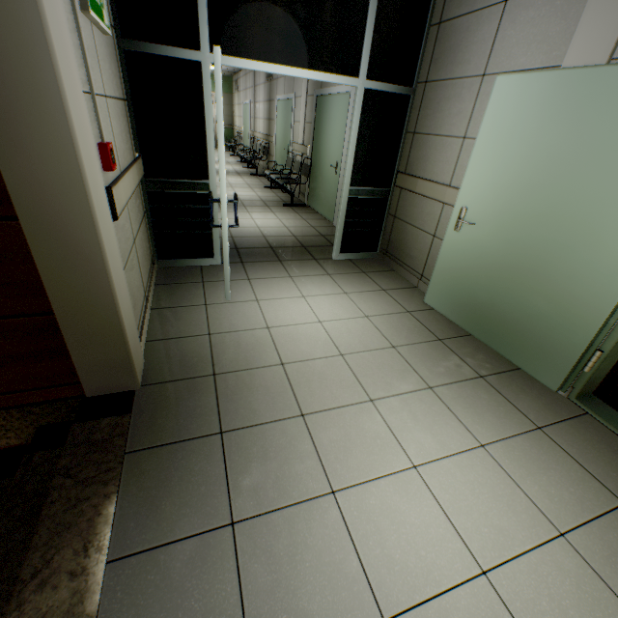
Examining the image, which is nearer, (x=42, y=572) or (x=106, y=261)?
(x=42, y=572)

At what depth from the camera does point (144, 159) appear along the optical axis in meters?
3.06

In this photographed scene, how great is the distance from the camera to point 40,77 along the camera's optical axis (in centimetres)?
117

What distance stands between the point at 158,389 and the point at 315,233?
3923mm

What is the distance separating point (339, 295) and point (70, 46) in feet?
8.79

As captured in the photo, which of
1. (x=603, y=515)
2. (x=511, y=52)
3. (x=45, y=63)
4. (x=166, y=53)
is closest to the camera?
(x=45, y=63)

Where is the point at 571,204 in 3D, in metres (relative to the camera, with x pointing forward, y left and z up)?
(2.08, -1.76, 0.71)

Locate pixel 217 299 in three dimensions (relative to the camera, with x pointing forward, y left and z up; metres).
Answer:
(3.10, 0.91, 0.09)

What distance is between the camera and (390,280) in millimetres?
3906

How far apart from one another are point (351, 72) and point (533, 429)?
12.0 feet

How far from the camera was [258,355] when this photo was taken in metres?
2.42

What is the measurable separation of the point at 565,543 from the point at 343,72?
13.4ft

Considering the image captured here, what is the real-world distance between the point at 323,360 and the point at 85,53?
2281mm

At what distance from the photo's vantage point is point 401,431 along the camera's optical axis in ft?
6.35

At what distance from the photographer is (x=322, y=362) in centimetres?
243

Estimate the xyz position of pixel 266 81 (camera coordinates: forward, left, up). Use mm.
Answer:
(9648, 1342, 7101)

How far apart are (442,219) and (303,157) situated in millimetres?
4835

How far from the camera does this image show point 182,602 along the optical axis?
1.17m

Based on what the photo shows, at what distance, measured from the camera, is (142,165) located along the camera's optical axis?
296cm

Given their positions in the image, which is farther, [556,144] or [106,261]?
[556,144]

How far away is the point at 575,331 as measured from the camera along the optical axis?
2.16 m

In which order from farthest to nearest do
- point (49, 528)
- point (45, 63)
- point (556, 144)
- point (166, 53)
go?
point (166, 53) → point (556, 144) → point (49, 528) → point (45, 63)

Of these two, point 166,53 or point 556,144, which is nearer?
point 556,144
